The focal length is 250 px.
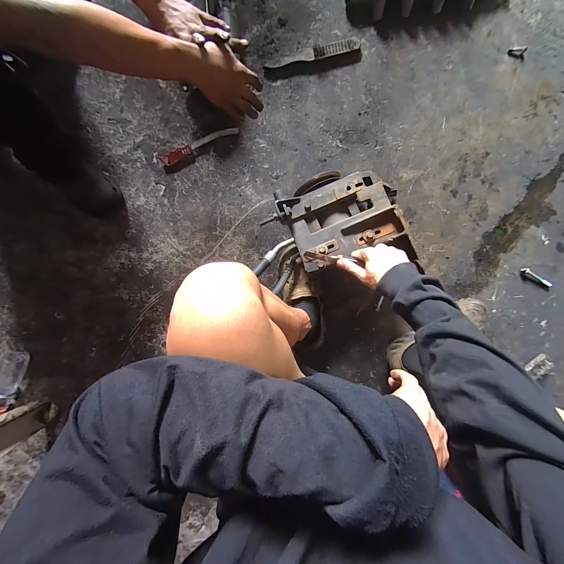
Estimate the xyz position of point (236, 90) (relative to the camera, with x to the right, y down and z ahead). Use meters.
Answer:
(-0.087, -0.370, 0.480)

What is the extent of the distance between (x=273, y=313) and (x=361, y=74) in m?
0.726

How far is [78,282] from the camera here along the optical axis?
71.6cm

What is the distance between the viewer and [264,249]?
72.1cm

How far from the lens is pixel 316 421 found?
0.192 metres

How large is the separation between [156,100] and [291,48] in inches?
15.52

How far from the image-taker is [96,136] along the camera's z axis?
2.289ft

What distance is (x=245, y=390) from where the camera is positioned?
0.663ft

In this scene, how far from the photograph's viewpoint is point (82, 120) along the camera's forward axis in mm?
690

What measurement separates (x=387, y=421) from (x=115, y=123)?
0.926 m

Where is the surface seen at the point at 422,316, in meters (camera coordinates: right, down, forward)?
(0.214, 0.053, 0.379)

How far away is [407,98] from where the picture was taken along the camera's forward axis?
66.8cm

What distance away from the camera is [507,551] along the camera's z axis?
0.203m

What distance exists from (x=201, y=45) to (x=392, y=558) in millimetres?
689

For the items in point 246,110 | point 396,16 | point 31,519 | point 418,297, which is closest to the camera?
point 31,519

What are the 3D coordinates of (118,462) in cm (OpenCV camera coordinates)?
(-11.2, 12.4, 17.0)

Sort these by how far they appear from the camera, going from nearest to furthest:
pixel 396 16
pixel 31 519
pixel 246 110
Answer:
pixel 31 519, pixel 246 110, pixel 396 16

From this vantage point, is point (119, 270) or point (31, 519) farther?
point (119, 270)

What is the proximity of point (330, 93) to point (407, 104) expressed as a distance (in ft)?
0.683

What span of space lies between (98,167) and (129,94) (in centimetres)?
21.7

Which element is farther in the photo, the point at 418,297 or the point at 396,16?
the point at 396,16

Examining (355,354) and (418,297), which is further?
(355,354)

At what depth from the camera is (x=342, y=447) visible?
0.181 metres
